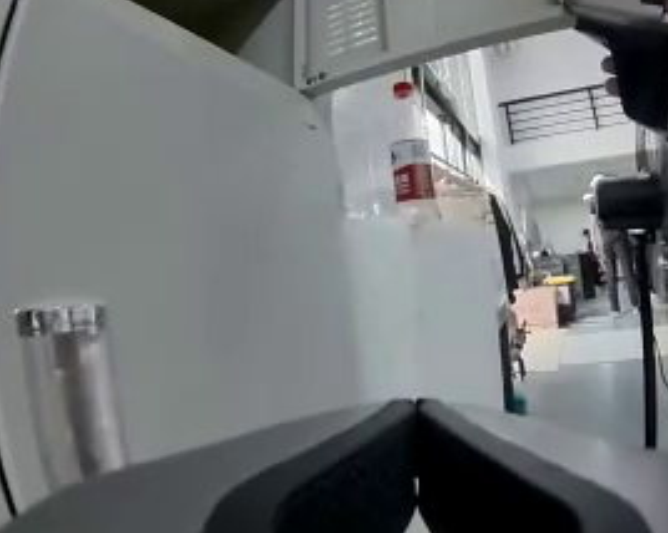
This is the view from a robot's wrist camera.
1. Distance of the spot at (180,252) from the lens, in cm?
20.3 centimetres
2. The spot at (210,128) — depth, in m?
0.220 metres
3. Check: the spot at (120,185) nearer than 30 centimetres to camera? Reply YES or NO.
YES
